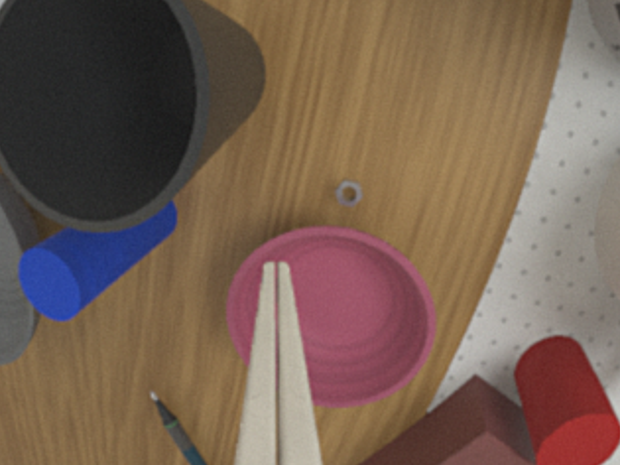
**Question:** What depth would a depth sensor at the camera report for the bowl at pixel (343,312)?
Options: 108 mm | 205 mm
**Answer:** 205 mm

**Question:** Compared with the cup at pixel (111,87), is the nut at pixel (345,199) closer to the camera?
Options: Yes | No
**Answer:** No

**Question:** Is the gap between the camera and the cylinder at pixel (87,263) smaller than 78 mm?
Options: Yes | No
**Answer:** No

**Question:** Could you work out the distance between pixel (491,268) and the cup at pixel (111,87)?
Options: 168 mm | 40 mm | 82 mm
**Answer:** 168 mm

**Question:** Find the distance between pixel (138,280) and the camera.
Options: 153 mm | 326 mm | 224 mm | 105 mm
**Answer:** 224 mm

**Question:** Please tell me the depth of pixel (325,203) as seen from the camera.
Options: 376 mm | 731 mm | 193 mm | 1421 mm
**Answer:** 193 mm

